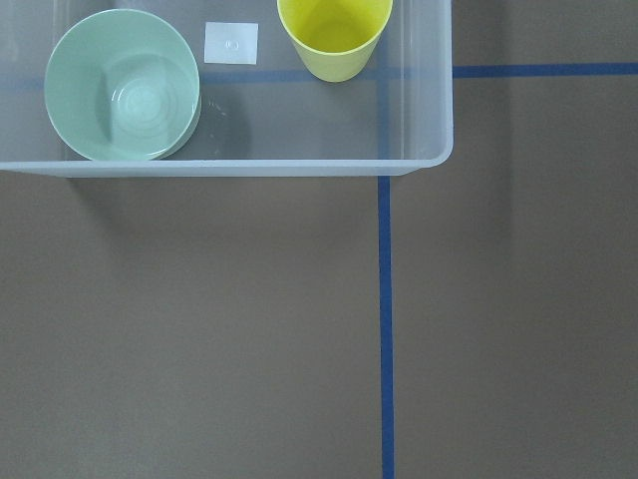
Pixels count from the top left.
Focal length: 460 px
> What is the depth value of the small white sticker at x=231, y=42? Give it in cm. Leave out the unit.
39.1
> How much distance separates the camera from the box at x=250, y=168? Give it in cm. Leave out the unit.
30.7
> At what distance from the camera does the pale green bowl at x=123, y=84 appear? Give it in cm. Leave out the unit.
39.1
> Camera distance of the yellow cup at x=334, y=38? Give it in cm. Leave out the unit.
38.7
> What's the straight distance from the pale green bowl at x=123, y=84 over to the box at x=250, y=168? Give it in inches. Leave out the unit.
6.6
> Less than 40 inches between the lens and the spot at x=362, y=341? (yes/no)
Yes
